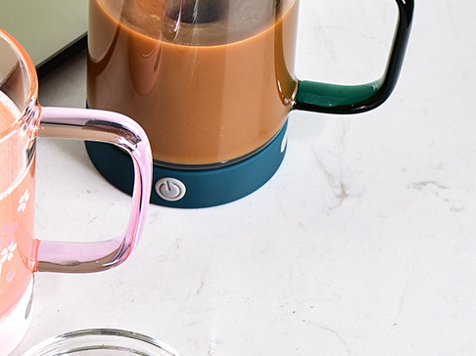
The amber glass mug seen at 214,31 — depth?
675 mm
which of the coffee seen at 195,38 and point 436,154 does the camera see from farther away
point 436,154
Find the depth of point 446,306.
717 mm
